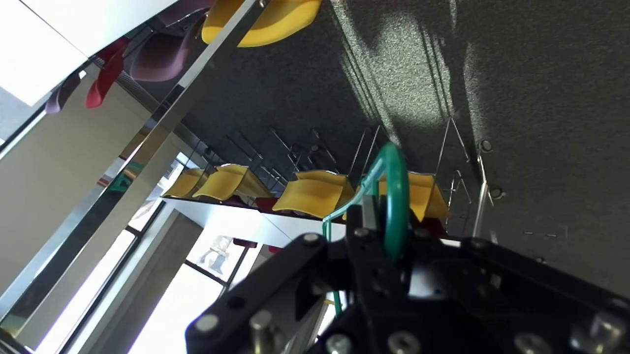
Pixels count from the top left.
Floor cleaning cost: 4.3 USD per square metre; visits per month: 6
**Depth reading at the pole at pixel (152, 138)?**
0.45 metres.

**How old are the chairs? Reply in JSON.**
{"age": null, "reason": "can't tell from the photo"}

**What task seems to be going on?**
Gripping or lifting a green, curved object

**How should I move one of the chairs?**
Lift it by its frame, don't drag it

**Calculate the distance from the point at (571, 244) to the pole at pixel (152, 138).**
3.14 metres.

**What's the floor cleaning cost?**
4.3 USD per square metre

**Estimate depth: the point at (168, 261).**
3.80 metres.

